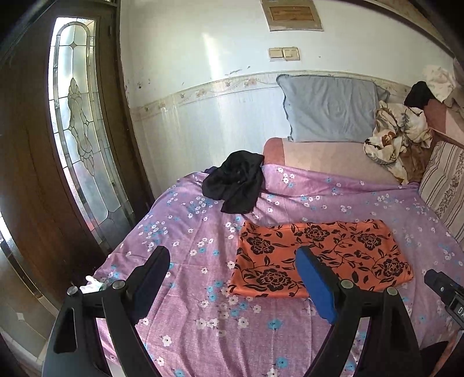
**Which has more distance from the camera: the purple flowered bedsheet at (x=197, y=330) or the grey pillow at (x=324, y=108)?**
the grey pillow

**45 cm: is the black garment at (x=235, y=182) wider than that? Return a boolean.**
false

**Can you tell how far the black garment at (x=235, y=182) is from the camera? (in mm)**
757 mm

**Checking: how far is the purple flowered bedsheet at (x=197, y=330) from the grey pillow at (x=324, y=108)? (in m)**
0.981 m

